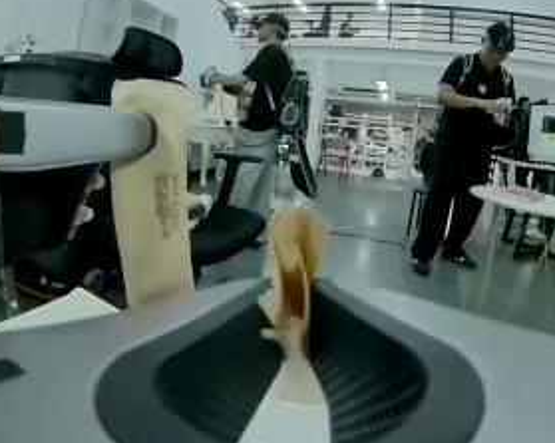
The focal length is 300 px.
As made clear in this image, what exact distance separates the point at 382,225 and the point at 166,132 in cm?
285.6

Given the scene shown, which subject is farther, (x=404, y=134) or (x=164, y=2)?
(x=404, y=134)

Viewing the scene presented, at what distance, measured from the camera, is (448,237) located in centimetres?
197.6

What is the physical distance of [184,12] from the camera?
2.897 m

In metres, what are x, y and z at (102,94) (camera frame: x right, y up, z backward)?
(-0.687, 0.450, -0.997)

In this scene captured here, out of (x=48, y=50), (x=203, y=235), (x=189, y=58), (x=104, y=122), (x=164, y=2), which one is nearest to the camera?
(x=104, y=122)

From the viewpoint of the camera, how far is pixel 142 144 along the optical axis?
144 mm

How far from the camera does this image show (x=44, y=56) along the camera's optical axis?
35.19 inches

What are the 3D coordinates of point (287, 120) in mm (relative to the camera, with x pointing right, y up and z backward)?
(57, 628, -1787)

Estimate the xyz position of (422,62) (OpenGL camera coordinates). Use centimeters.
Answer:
(275.4, 287.6, -464.8)

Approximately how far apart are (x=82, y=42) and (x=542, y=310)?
3.708 m

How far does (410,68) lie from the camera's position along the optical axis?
5.020 meters

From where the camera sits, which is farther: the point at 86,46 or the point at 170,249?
the point at 86,46

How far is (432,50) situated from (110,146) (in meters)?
6.106

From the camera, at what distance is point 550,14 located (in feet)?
11.247

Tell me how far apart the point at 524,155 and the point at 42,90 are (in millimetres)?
3119

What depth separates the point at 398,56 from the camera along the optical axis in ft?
15.686

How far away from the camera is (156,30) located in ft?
8.012

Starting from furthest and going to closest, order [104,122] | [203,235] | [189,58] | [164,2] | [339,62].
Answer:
[339,62] → [189,58] → [164,2] → [203,235] → [104,122]

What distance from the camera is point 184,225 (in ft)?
0.569

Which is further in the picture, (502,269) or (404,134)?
(404,134)

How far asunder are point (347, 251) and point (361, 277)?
39.4cm

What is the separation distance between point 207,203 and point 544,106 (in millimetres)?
2435
